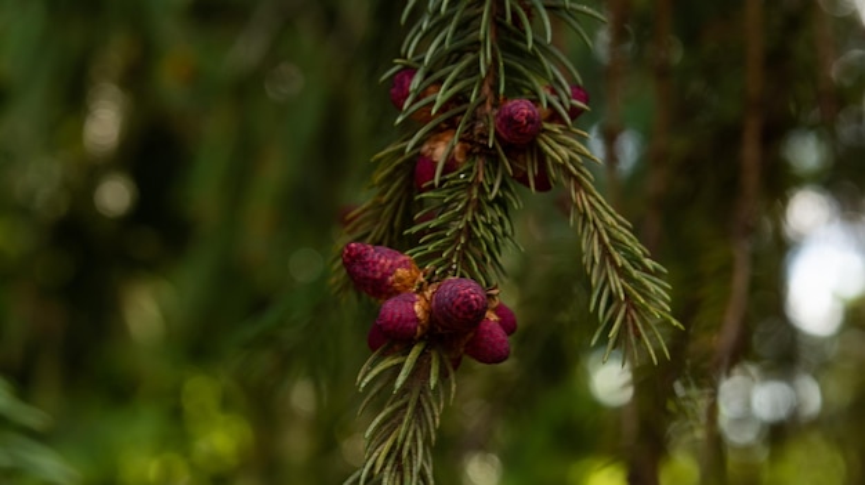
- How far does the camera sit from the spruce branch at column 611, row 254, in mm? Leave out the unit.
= 441
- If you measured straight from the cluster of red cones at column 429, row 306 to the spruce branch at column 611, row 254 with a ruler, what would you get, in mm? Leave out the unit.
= 51
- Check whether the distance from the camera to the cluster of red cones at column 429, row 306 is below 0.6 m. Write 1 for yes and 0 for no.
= 1
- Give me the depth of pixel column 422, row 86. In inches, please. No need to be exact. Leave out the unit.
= 18
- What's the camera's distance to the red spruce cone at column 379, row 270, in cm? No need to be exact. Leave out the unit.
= 44
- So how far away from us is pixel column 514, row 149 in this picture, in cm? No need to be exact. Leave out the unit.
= 45
